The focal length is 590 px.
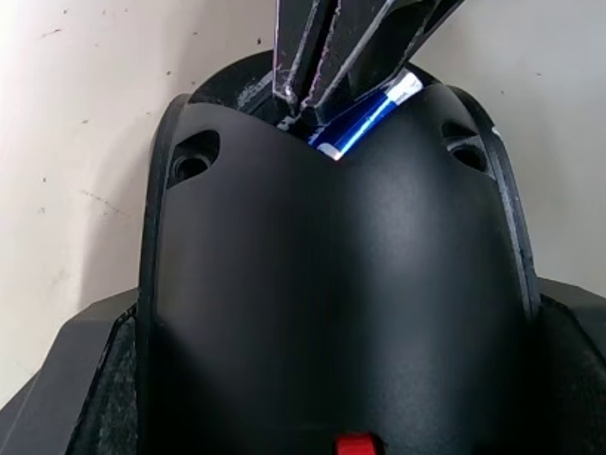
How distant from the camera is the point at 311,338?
0.077m

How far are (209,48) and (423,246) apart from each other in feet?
0.248

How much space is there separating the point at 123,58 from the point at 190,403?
0.086 metres

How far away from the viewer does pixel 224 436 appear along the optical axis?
0.239 feet

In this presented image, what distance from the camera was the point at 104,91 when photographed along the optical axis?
12.6cm

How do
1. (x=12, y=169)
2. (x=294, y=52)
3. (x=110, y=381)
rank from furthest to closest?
(x=12, y=169) → (x=294, y=52) → (x=110, y=381)

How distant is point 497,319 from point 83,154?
3.37 inches

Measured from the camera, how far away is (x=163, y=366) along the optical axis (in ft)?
0.253

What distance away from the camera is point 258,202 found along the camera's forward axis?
83 millimetres

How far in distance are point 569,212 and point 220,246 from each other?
0.231ft

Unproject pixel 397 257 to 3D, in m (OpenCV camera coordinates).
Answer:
(0.013, 0.004, 0.082)

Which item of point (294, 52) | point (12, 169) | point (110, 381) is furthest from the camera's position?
point (12, 169)

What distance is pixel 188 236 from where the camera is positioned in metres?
0.083

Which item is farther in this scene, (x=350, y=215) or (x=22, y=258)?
(x=22, y=258)

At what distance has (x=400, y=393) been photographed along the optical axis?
7.5 centimetres

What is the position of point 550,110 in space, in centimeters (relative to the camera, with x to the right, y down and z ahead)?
(5.2, -2.4, 12.4)

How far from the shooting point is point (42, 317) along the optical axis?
10.2 centimetres

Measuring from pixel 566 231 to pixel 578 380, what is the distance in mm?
45

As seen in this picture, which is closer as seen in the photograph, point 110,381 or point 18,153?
point 110,381

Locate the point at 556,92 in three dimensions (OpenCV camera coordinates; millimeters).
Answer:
(54, -29, 126)

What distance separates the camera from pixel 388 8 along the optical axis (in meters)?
0.084

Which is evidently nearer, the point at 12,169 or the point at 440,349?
the point at 440,349

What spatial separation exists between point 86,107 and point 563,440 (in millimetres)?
108
